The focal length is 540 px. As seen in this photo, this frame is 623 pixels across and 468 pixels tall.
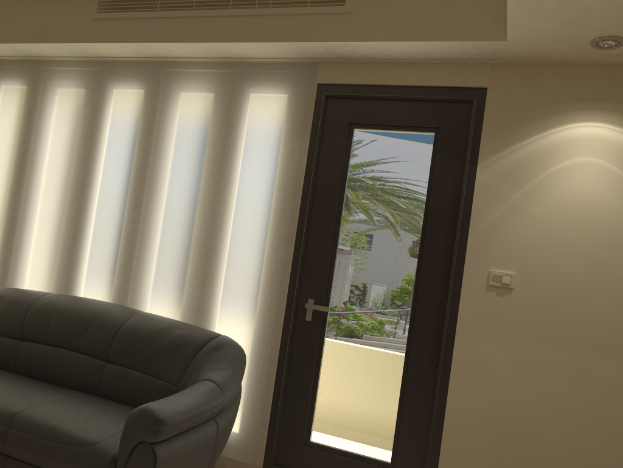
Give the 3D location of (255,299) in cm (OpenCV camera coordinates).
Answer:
(-35, 41, 334)

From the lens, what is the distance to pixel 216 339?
314cm

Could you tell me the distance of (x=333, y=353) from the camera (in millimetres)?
3222

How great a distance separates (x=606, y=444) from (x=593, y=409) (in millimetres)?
171

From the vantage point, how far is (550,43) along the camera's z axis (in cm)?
265

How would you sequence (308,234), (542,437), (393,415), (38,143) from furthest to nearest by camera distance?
1. (38,143)
2. (308,234)
3. (393,415)
4. (542,437)

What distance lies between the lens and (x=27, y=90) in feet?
13.6

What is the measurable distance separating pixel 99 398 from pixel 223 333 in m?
0.80

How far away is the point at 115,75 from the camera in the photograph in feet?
12.7

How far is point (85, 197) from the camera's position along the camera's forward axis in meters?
3.86

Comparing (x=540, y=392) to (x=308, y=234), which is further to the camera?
(x=308, y=234)

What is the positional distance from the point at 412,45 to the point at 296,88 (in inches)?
31.5

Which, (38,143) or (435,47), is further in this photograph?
(38,143)

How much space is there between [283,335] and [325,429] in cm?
60

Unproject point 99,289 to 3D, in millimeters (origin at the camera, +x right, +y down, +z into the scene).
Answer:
(-1474, 383, 3750)

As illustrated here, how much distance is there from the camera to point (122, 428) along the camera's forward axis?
2.61m

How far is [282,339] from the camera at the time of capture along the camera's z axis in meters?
3.28

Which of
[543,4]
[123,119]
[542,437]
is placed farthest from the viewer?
[123,119]

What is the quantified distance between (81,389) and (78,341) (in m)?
0.28

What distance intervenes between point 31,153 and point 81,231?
0.79 metres

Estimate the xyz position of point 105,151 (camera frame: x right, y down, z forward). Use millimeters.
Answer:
(-1464, -586, 3836)

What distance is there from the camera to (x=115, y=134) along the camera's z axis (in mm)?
3820

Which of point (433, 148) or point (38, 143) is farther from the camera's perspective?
point (38, 143)
